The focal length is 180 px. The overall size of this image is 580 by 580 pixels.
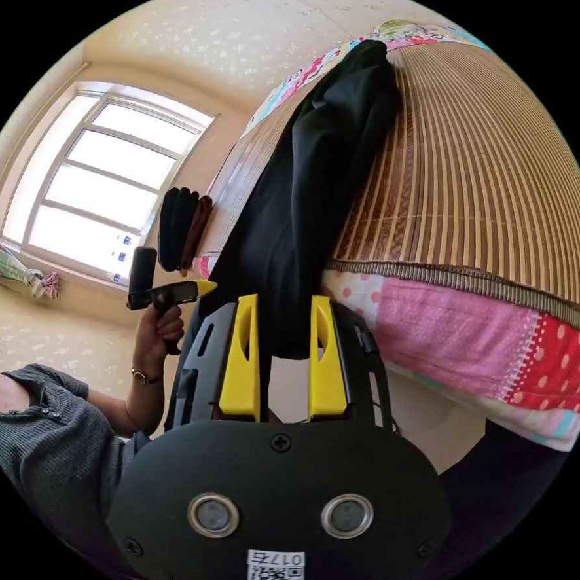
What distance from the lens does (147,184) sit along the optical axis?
1.13 meters

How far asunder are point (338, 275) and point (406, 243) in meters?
0.06

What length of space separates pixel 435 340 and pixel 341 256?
0.329 feet

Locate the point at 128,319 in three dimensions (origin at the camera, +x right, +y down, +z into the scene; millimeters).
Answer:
(-1333, 220, 1146)

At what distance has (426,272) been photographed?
3.98 inches

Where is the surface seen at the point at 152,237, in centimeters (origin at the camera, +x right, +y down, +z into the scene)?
(-106.8, -43.0, 116.2)

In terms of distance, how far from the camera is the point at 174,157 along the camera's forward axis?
1176mm

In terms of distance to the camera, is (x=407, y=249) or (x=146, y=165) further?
(x=146, y=165)

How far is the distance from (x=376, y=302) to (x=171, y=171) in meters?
1.82

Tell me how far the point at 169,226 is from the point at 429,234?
0.75 metres

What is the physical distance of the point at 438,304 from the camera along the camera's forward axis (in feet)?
0.30

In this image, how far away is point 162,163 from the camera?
3.790ft

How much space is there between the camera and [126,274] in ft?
3.74

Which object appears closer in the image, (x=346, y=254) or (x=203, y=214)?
(x=346, y=254)

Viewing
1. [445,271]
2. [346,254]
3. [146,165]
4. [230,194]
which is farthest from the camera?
[146,165]

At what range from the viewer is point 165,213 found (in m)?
0.57

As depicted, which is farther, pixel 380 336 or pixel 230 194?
pixel 230 194

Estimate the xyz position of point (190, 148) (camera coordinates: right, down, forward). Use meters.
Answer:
(-0.815, -1.218, 1.156)

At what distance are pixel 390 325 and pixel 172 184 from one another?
66.14 inches

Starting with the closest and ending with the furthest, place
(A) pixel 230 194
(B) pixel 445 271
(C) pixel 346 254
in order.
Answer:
(B) pixel 445 271 < (C) pixel 346 254 < (A) pixel 230 194

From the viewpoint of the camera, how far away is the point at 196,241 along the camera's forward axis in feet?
2.12

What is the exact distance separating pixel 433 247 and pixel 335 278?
0.270ft

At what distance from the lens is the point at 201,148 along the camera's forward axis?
1.19 metres
